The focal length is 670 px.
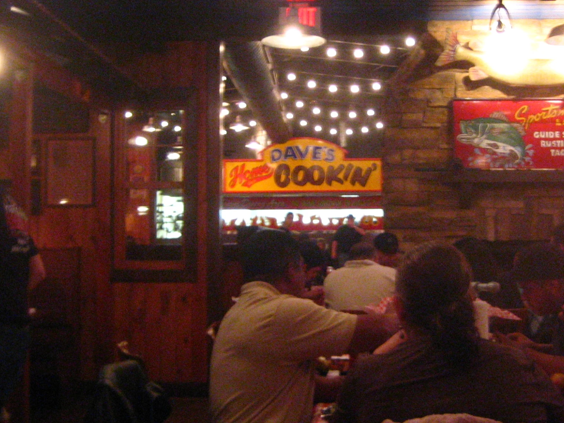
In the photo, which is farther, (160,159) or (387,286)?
(160,159)

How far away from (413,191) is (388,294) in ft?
7.32

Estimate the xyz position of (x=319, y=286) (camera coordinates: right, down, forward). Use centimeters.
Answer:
(26, 52, 461)

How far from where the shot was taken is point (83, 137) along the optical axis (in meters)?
6.46

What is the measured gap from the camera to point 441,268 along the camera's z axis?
69.4 inches

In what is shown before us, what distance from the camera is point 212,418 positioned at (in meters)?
2.40

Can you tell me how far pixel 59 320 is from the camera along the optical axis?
599 centimetres

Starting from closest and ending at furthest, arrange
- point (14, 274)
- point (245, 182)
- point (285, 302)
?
point (285, 302) < point (14, 274) < point (245, 182)

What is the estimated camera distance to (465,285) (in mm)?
1760

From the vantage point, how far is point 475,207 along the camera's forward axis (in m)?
6.30

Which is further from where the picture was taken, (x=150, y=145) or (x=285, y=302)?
(x=150, y=145)

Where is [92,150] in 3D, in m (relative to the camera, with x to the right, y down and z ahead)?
(-1.83, -0.59, 6.44)

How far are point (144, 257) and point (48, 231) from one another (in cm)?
104

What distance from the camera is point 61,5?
5.59 metres

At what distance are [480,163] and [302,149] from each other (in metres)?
8.77

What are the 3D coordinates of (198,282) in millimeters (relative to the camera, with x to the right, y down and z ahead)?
(-751, 643, 6051)

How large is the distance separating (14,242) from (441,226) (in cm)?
435

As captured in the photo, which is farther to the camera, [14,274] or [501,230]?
[501,230]

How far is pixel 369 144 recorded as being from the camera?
20.8m

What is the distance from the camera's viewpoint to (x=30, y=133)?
4491mm

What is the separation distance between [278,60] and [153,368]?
19.6ft

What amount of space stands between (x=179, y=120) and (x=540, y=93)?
3457 mm

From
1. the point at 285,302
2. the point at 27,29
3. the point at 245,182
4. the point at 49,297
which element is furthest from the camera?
the point at 245,182
